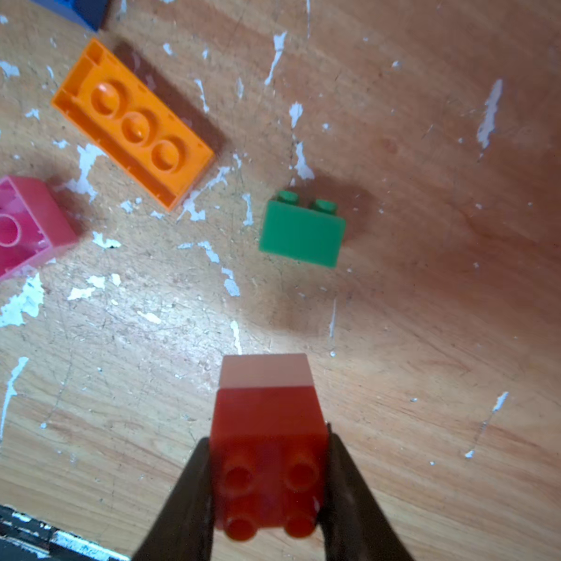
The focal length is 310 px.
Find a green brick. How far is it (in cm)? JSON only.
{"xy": [301, 232], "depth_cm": 12.4}
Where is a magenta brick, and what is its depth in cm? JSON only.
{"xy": [15, 228], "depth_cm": 13.9}
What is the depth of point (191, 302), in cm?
16.2
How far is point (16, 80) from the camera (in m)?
0.143
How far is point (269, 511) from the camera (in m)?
0.083
